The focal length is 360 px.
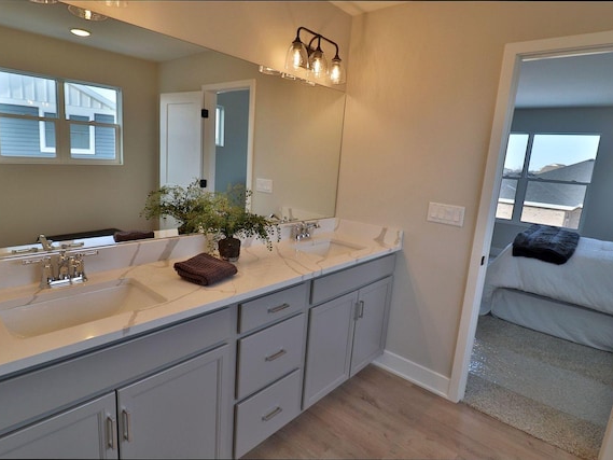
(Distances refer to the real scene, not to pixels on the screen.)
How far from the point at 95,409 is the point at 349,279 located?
1240 mm

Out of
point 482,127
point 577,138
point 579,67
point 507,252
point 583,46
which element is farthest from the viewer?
point 577,138

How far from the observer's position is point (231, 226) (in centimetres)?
164

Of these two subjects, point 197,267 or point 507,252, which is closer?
point 197,267

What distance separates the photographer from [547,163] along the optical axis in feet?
15.5

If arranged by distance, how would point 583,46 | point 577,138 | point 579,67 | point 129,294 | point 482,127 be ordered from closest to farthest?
point 129,294, point 583,46, point 482,127, point 579,67, point 577,138

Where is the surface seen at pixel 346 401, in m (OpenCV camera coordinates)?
(0.23, 0.98, 2.04)

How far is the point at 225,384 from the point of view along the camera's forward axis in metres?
1.33

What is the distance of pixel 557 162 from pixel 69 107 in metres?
5.32

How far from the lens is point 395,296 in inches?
90.9

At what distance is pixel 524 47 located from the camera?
1705mm

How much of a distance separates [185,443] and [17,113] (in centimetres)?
126

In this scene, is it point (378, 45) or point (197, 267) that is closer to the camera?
point (197, 267)

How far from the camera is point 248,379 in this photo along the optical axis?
55.8 inches

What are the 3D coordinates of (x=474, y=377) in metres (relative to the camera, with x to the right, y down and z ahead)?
(1.09, 0.96, 2.34)

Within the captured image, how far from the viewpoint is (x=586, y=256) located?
9.60ft

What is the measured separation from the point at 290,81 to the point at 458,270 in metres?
1.47

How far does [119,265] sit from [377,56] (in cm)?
187

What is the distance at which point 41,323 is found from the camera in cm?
113

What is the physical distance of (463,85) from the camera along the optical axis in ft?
6.29

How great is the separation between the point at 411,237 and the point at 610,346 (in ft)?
6.35

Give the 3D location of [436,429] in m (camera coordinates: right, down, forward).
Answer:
(0.68, 1.04, 1.88)

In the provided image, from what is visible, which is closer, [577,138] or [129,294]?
[129,294]
